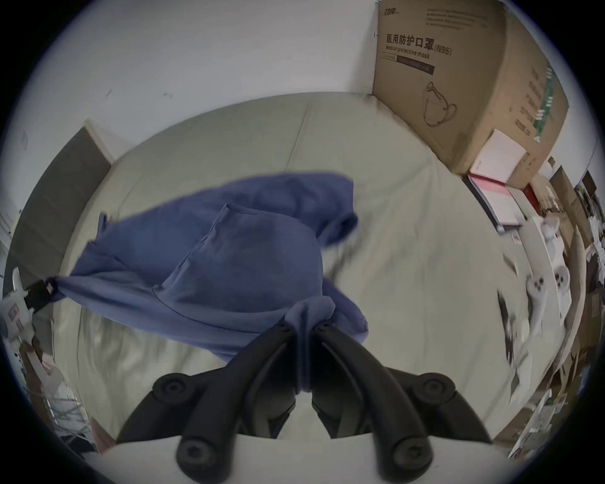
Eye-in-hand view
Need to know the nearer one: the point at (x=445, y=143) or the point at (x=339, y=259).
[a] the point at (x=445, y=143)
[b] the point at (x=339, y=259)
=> b
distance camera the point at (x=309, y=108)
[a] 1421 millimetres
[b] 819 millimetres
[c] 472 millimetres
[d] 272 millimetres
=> c
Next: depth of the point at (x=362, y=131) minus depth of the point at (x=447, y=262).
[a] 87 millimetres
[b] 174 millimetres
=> b
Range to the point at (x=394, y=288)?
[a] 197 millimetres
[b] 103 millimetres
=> a
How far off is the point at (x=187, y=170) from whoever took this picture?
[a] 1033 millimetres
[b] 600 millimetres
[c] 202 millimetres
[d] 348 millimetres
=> d
